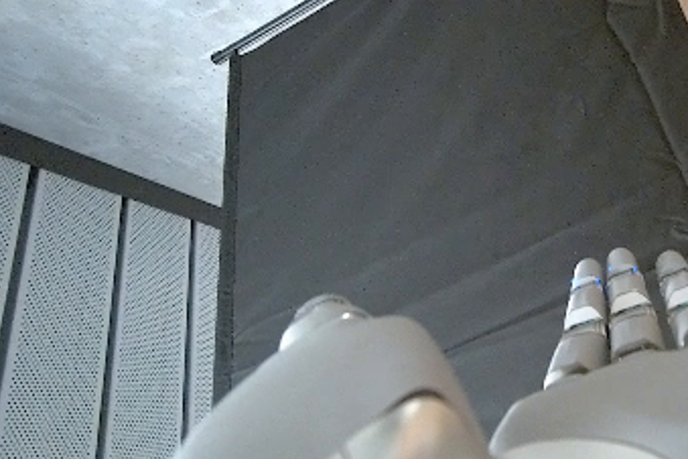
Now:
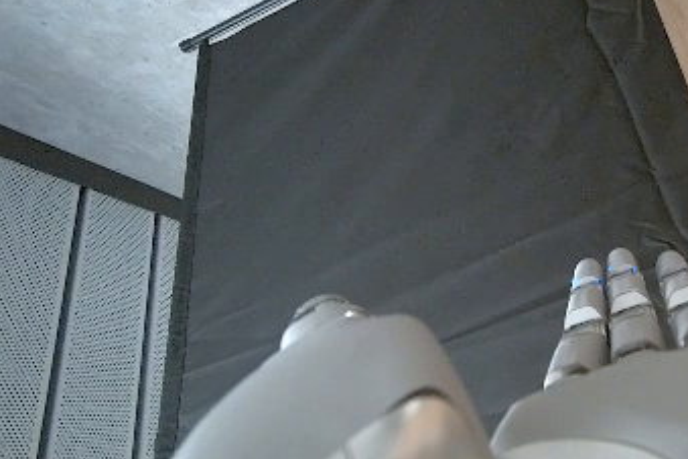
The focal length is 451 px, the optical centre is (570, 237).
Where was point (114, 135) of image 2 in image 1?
[151, 146]
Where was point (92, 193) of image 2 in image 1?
[133, 203]
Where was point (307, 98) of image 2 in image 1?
[335, 104]
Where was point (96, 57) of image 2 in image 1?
[133, 73]
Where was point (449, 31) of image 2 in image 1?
[471, 32]
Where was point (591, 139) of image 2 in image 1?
[616, 134]
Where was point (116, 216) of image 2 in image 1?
[156, 224]
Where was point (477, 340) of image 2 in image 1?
[511, 335]
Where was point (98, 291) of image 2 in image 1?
[142, 296]
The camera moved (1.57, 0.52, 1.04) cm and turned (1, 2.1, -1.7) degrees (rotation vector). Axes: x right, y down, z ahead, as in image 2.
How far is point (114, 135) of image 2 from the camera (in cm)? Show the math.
In image 1: (151, 146)
Lens distortion: small, but non-square pixels can throw off triangulation
Depth by eye ≈ 120.3 cm
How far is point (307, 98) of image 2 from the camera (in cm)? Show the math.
In image 1: (335, 104)
Lens distortion: small, but non-square pixels can throw off triangulation
Depth by eye ≈ 81.2 cm
